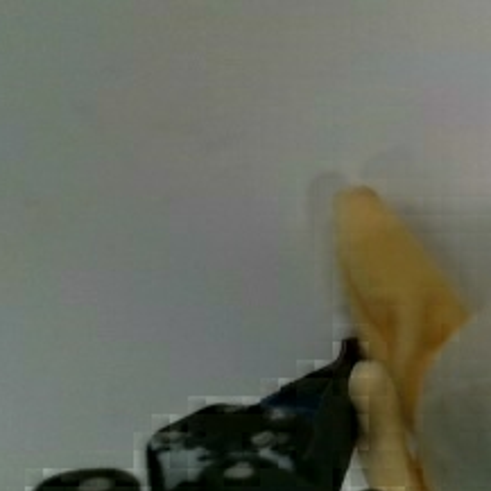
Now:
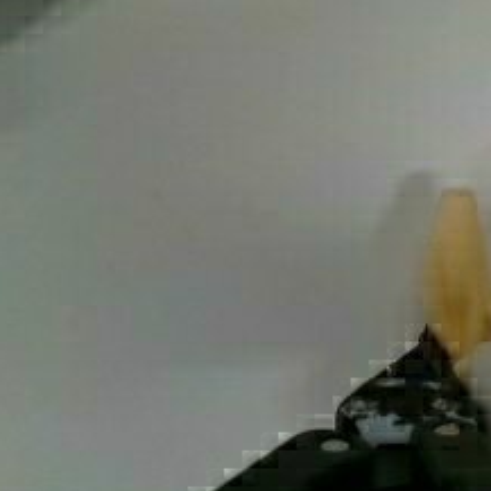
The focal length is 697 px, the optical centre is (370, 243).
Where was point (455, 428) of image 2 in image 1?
on the gripper
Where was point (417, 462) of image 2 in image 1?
on the gripper
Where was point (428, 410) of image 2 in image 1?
on the gripper
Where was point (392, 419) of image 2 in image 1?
on the gripper
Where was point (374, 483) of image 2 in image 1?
on the gripper
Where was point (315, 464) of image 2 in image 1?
on the gripper
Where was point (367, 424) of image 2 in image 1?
on the gripper
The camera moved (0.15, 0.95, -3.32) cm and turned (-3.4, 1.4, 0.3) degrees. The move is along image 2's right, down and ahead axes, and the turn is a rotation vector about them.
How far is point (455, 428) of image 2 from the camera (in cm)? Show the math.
Match in image 1: it moves with the camera, so can't triangulate
Depth by eye ≈ 11.4 cm
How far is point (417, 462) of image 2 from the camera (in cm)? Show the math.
Match in image 1: it moves with the camera, so can't triangulate
Depth by eye ≈ 10.5 cm
